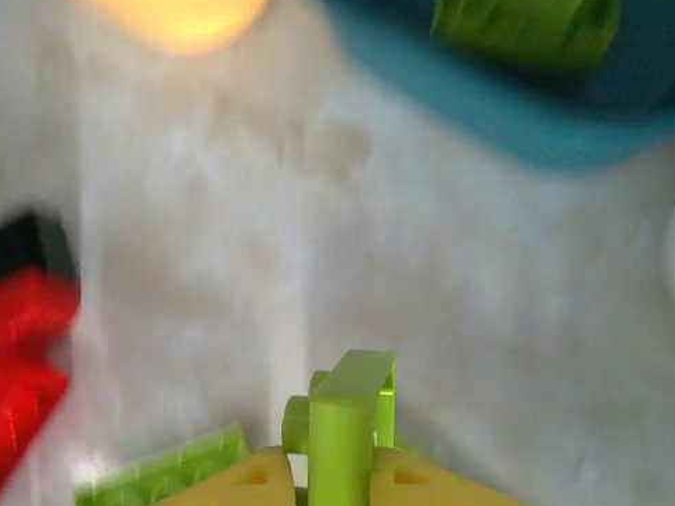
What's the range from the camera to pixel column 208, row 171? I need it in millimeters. 238 mm
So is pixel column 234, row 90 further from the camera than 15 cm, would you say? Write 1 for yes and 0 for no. 1
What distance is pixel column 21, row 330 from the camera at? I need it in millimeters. 204 mm
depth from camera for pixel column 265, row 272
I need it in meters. 0.225 m
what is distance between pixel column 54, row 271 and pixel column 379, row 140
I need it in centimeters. 14.4 cm
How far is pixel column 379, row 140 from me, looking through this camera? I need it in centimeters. 23.1 cm
